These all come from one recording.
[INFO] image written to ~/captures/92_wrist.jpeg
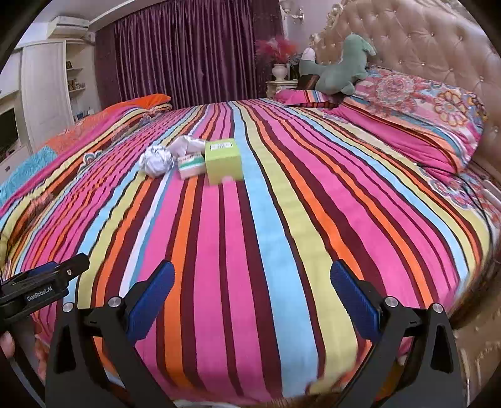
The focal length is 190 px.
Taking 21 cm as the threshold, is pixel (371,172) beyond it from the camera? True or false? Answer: true
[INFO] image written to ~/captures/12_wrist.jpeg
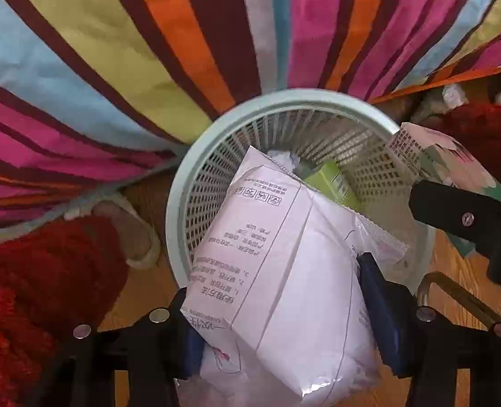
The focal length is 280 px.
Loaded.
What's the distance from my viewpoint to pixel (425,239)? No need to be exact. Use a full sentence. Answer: The camera's distance to pixel (425,239) comes out to 22 cm.
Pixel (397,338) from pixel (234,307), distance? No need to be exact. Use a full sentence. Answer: The vector from pixel (397,338) to pixel (234,307) has a length of 5 cm.
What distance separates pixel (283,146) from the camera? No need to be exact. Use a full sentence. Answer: The range from the camera to pixel (283,146) is 36 cm.
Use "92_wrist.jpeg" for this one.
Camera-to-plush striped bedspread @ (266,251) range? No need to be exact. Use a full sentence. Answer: The camera's distance to the plush striped bedspread @ (266,251) comes out to 19 cm.
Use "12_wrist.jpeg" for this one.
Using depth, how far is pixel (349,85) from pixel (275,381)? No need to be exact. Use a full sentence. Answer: A string stretched from pixel (349,85) to pixel (275,381) would measure 25 cm.
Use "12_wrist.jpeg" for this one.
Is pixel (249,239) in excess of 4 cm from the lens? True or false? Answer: true
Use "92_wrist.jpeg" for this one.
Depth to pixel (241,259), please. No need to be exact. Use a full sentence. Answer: The z-distance from the camera to pixel (241,259) is 19 cm.
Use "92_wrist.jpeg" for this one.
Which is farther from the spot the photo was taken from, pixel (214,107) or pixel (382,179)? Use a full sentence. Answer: Of pixel (214,107) and pixel (382,179), the more distant from the viewpoint is pixel (214,107).
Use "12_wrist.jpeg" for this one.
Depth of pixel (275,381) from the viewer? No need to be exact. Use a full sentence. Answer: The estimated depth of pixel (275,381) from the camera is 7 cm.
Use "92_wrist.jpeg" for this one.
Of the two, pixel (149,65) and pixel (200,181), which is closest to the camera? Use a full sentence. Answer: When pixel (149,65) and pixel (200,181) are compared by distance to the camera, the closer is pixel (200,181).
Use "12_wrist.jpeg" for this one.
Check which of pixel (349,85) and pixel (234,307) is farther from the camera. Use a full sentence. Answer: Between pixel (234,307) and pixel (349,85), the one that lies farther from the camera is pixel (349,85).
